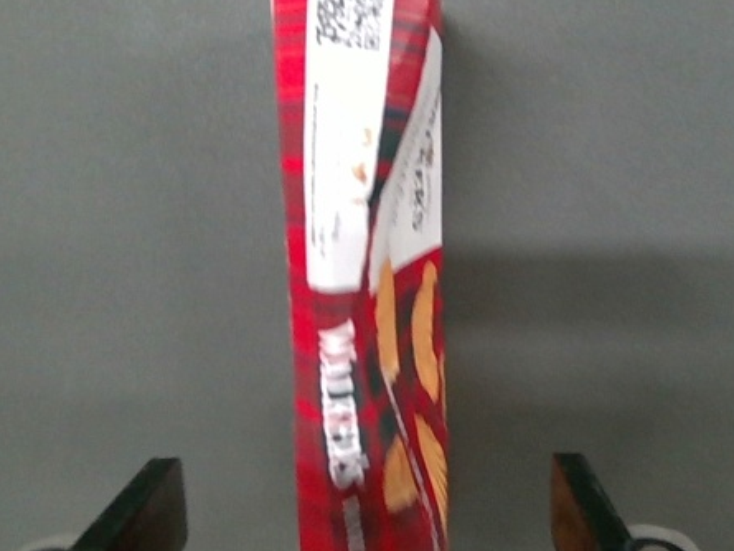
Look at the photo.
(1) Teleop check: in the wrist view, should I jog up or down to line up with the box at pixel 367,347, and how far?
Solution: up by 2.9 centimeters
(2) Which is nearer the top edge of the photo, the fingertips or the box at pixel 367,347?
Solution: the box at pixel 367,347
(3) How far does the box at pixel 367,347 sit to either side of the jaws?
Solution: right by 0.1 centimeters
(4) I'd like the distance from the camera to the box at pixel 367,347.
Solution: 16.3 centimeters
